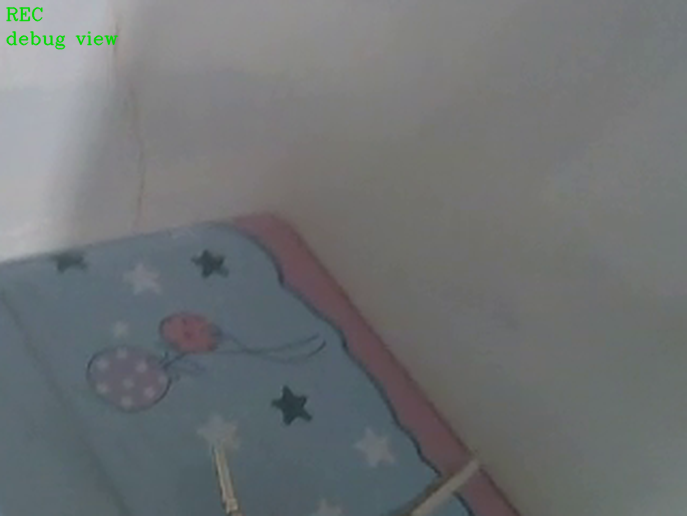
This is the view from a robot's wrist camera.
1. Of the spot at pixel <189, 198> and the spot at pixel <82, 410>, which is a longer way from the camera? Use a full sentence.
Measured from the camera, the farther of the spot at pixel <189, 198> and the spot at pixel <82, 410> is the spot at pixel <189, 198>.
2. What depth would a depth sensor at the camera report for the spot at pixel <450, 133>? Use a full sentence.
The camera depth at the spot at pixel <450, 133> is 13.3 centimetres.
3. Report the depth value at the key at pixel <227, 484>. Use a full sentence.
From where the picture was taken, the key at pixel <227, 484> is about 10.8 centimetres away.
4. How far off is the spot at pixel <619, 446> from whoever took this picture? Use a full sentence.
The camera sees the spot at pixel <619, 446> at a depth of 12.3 centimetres.
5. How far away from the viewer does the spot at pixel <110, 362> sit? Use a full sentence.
The range from the camera to the spot at pixel <110, 362> is 11.7 centimetres.
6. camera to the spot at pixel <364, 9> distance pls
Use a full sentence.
The distance from the camera to the spot at pixel <364, 9> comes out to 14.1 centimetres.
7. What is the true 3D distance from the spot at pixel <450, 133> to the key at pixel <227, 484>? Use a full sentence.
The 3D distance between the spot at pixel <450, 133> and the key at pixel <227, 484> comes to 6.3 centimetres.
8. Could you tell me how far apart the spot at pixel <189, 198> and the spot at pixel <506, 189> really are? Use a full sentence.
A string stretched from the spot at pixel <189, 198> to the spot at pixel <506, 189> would measure 8.1 centimetres.
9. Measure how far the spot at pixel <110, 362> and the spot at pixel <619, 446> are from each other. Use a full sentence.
The Euclidean distance from the spot at pixel <110, 362> to the spot at pixel <619, 446> measures 7.3 centimetres.
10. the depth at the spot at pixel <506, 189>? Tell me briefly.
The depth of the spot at pixel <506, 189> is 12.8 centimetres.
